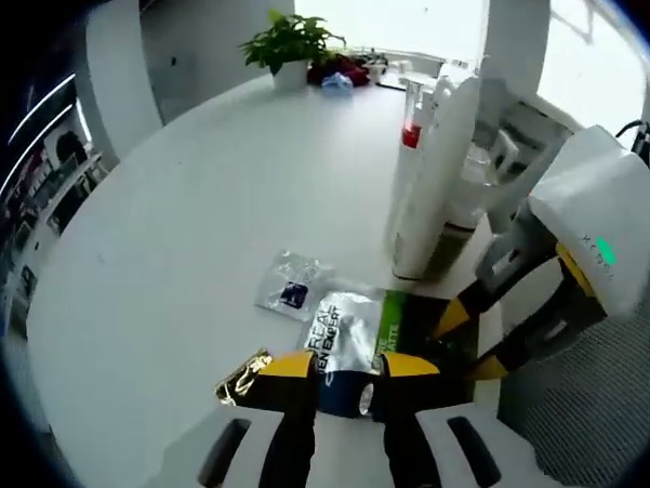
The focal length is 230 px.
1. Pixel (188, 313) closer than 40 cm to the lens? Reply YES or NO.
YES
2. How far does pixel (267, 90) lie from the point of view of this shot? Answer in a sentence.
Pixel (267, 90) appears at a camera distance of 81.8 cm.
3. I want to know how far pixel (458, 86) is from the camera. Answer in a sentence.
The camera's distance to pixel (458, 86) comes out to 6.2 cm.
